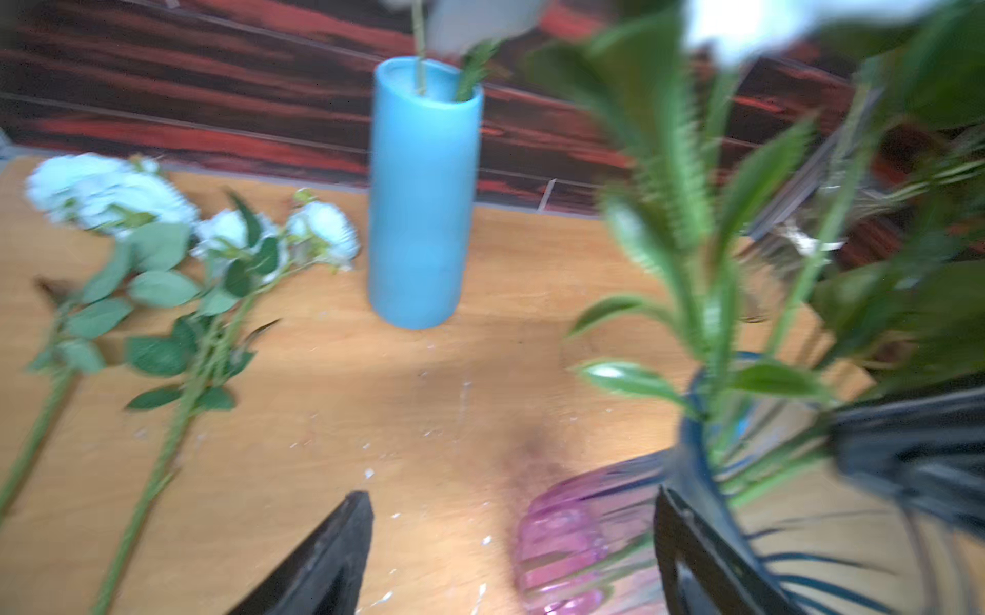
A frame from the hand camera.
[request] What left/right and up/down correction puts the blue vase located at (426, 129) dead ahead of the jaws? Tell me briefly.
[reply] Move 2.0 in left and 3.4 in up to align with the blue vase located at (426, 129).
[request] Estimate how far from the lens the blue vase located at (426, 129) is. Tell me briefly.
[reply] About 9.0 in.
